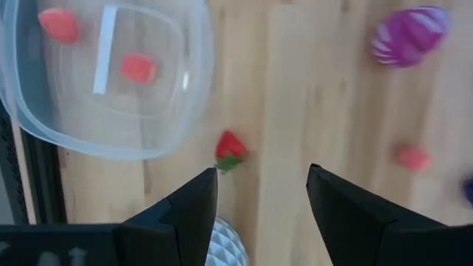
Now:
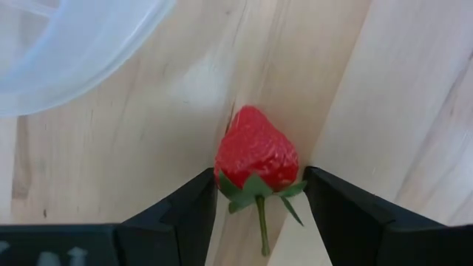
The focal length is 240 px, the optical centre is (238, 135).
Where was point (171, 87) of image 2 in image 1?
[198, 134]
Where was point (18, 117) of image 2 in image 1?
[143, 160]
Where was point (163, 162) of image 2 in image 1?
[201, 163]
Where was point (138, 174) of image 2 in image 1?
[193, 170]
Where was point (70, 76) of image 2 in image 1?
[160, 140]
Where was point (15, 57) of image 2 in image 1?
[140, 138]
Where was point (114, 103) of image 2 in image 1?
[178, 145]
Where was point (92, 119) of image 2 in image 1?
[171, 153]
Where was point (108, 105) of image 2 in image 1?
[176, 147]
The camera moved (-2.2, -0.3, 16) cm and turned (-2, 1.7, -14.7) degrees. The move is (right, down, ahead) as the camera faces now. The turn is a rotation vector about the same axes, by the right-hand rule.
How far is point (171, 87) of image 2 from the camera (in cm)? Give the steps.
In image 1: (198, 134)
Lens distortion: small
With the camera's turn undone = (198, 134) rotated by (2, -1.7, 14.7) degrees = (193, 115)
Shift in y = 115 − 87 = 28 px
Pixels from centre = 115 − 135 = -20 px
Depth = (focal length × move down − pixels from centre × move ahead) ÷ shift = (240 × (-0.3) − (-20) × 16) ÷ 28 = (-72 − (-320)) ÷ 28 = 248 ÷ 28 = 8.9 cm
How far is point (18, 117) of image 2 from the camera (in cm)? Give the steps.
In image 1: (143, 160)
Lens distortion: small
With the camera's turn undone = (143, 160) rotated by (2, -1.7, 14.7) degrees = (133, 126)
Shift in x = 133 − 18 = 115 px
Pixels from centre = 133 − 238 = -105 px
Depth = (focal length × move right − pixels from centre × move ahead) ÷ shift = (240 × (-2.2) − (-105) × 16) ÷ 115 = (-528 − (-1680)) ÷ 115 = 1152 ÷ 115 = 10.0 cm
